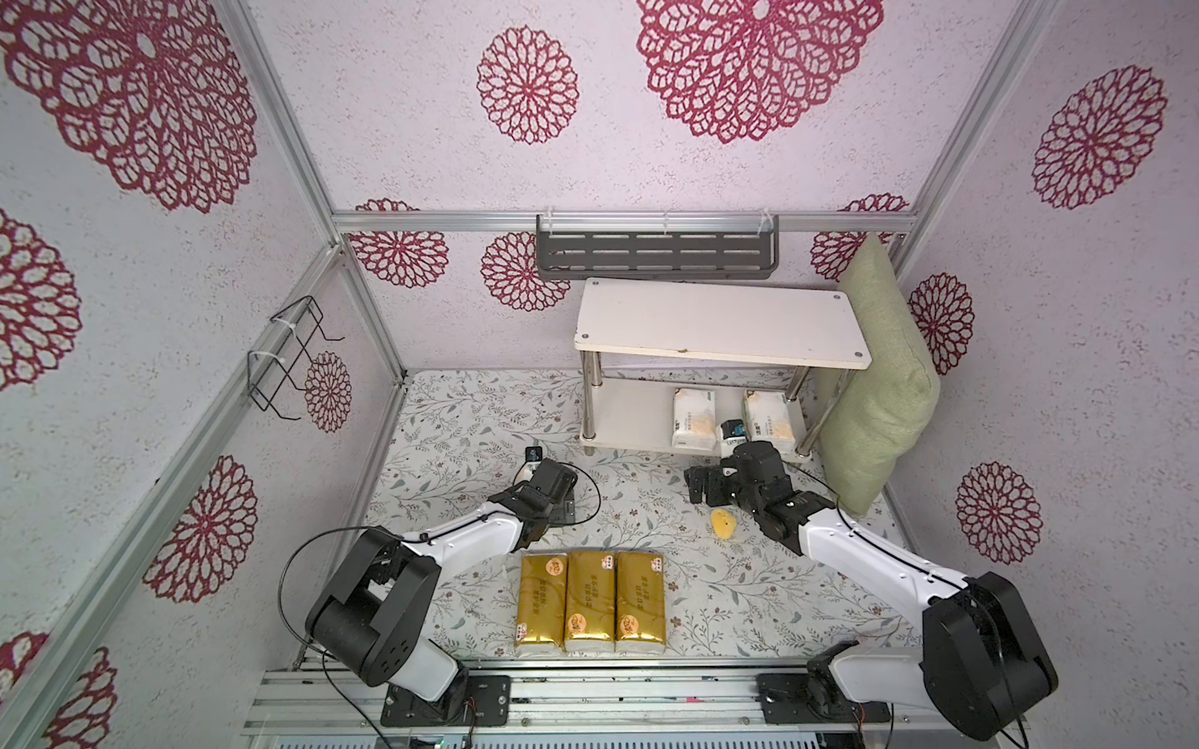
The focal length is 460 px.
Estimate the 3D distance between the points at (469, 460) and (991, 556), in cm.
102.0
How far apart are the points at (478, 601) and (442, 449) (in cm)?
37.5
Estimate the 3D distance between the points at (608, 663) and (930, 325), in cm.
91.9
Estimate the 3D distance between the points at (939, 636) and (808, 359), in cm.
45.7
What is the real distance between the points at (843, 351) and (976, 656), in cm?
49.5
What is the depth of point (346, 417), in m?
1.046
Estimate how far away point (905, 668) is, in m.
0.522
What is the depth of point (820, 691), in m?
0.658
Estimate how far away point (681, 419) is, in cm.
98.4
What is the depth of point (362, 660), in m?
0.434
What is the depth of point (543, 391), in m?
1.203
